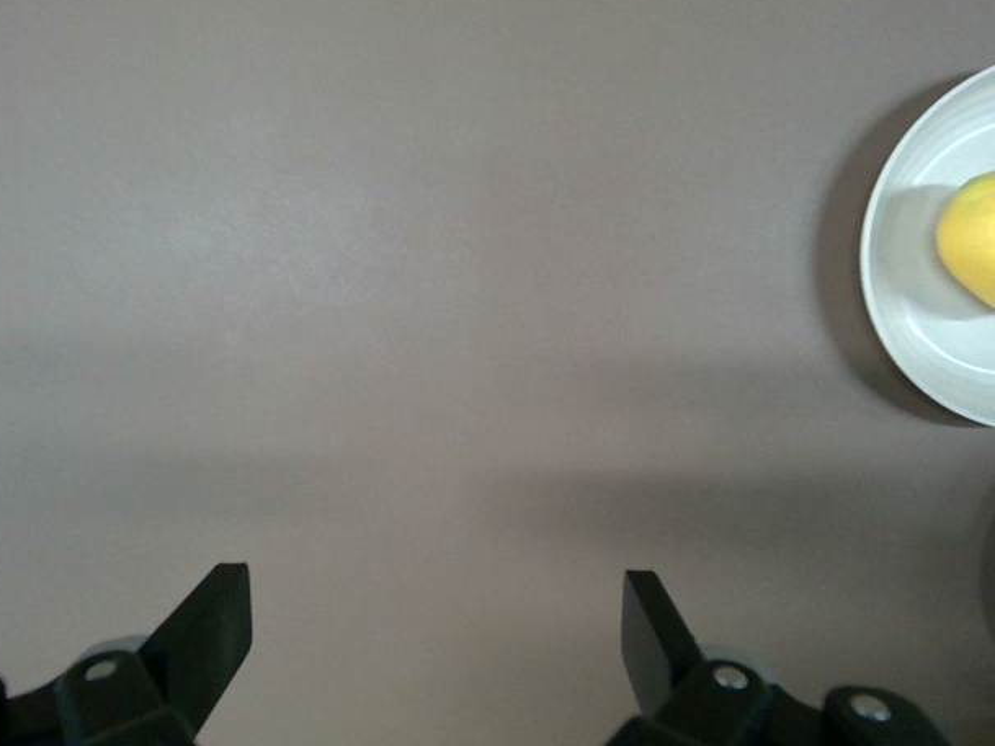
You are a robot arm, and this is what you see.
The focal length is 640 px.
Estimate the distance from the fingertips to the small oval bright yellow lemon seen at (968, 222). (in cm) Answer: I'd put it at 31.7 cm.
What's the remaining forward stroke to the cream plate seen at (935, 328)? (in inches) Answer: 7.5 in more.
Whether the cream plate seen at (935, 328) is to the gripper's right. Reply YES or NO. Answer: YES
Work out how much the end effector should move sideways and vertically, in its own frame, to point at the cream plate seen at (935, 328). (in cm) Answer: Go 26.4 cm right and 6.4 cm up.
